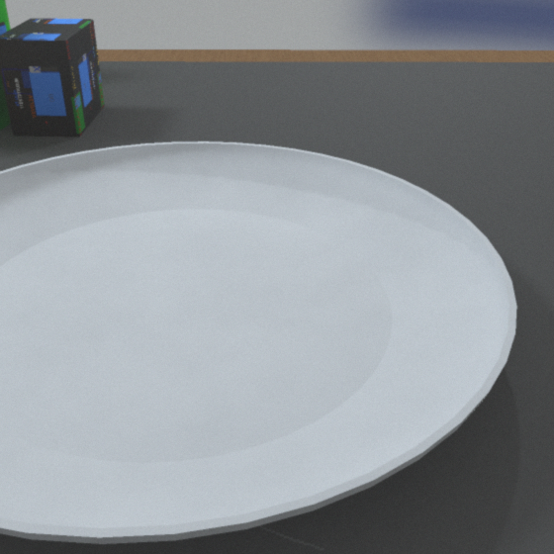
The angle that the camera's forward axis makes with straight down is 58°.
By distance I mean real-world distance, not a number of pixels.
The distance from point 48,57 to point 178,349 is 278 mm.
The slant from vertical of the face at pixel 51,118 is 0°.
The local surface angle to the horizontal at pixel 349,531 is 0°.
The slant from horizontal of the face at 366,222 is 19°.
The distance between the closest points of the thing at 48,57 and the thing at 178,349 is 98 mm.
